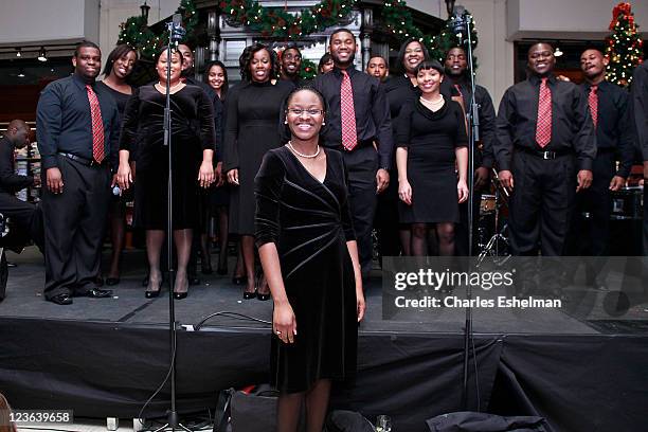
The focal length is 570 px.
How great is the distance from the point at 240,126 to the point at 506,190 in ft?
5.91

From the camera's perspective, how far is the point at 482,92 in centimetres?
430

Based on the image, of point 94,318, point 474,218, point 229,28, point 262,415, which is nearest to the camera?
point 262,415

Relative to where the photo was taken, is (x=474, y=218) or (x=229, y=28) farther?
(x=229, y=28)

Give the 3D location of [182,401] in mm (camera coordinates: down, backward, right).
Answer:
(914, -2807, -695)

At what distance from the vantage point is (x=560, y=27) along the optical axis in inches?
340

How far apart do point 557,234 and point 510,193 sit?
1.29 feet

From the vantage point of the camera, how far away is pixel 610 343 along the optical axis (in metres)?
2.64

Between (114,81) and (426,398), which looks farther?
(114,81)

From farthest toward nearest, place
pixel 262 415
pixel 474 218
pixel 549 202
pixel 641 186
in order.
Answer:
1. pixel 641 186
2. pixel 474 218
3. pixel 549 202
4. pixel 262 415

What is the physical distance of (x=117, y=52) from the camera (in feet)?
12.7

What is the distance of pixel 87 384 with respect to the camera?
2.84 m

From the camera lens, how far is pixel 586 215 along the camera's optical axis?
14.5 ft

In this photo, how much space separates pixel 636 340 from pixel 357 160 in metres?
1.70

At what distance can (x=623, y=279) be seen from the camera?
432 cm

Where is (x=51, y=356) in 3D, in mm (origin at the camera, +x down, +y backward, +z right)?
(696, -2832, -1353)

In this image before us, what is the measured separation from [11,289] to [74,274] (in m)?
0.63

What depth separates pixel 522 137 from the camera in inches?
146

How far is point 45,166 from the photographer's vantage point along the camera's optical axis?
11.1 feet

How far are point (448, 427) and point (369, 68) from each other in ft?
9.99

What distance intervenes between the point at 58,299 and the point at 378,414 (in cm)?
191

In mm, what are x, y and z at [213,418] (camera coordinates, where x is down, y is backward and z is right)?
(1000, -2814, -546)

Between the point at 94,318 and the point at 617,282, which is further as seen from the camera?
the point at 617,282
